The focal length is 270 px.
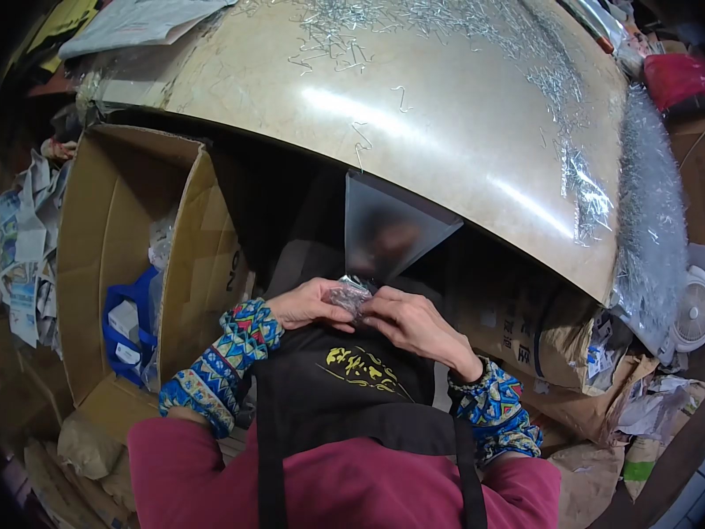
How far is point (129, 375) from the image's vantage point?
1.588 feet

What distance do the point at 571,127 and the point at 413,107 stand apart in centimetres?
28.4

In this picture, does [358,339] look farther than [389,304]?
Yes

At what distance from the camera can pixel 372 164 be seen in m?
0.28

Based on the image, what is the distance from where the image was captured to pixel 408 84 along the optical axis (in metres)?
0.27

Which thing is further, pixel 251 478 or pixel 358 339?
pixel 358 339

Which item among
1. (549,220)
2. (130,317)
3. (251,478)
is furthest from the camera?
(130,317)

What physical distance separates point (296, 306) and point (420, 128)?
281 millimetres

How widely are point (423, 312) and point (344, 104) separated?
0.852ft

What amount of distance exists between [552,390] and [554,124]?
845 mm

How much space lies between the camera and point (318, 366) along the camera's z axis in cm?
35.7

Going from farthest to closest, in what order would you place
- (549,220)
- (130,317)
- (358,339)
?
(130,317) → (358,339) → (549,220)

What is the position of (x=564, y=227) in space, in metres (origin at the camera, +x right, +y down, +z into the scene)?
(0.311, -0.057, 0.308)

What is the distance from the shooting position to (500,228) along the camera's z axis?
299 millimetres

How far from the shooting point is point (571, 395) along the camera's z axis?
1.939ft

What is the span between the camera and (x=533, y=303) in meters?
0.60

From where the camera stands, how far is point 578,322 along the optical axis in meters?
0.47

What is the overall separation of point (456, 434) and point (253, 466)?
8.63 inches

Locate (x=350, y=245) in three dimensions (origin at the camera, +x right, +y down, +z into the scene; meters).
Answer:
(-0.003, -0.025, 0.367)

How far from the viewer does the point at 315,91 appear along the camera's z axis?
259mm

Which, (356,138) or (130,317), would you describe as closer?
(356,138)

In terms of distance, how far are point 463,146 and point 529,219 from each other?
0.432ft

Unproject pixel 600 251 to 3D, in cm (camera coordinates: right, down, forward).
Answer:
(43.1, -2.6, 32.3)
